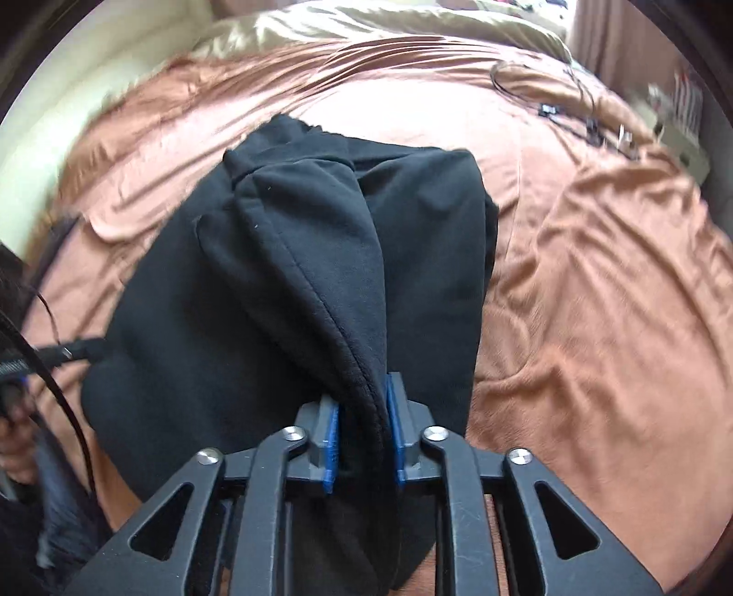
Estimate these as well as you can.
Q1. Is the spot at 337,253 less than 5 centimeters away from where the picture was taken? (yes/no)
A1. No.

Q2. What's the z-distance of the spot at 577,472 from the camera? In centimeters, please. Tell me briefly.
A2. The spot at 577,472 is at a depth of 13.4 centimeters.

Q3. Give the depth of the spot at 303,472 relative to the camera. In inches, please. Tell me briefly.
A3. The depth of the spot at 303,472 is 2.7 inches.

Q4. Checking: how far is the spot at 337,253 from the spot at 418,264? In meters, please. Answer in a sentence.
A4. In the real scene, the spot at 337,253 and the spot at 418,264 are separated by 0.060 meters, point to point.

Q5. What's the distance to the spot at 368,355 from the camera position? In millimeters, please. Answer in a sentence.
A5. The camera sees the spot at 368,355 at a depth of 100 millimeters.

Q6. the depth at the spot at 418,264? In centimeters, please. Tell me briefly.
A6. The depth of the spot at 418,264 is 16.4 centimeters.

